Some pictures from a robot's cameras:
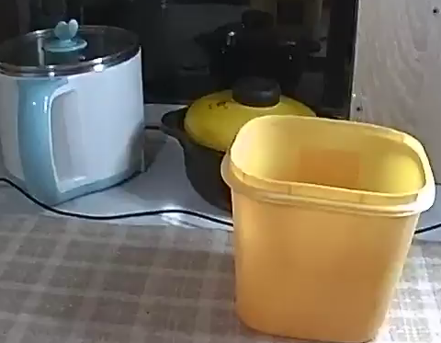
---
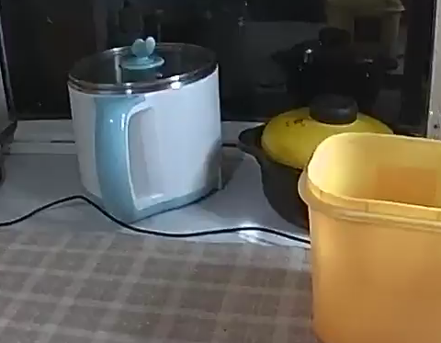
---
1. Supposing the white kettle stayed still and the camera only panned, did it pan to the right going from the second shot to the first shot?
yes
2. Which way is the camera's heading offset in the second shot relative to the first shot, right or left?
left
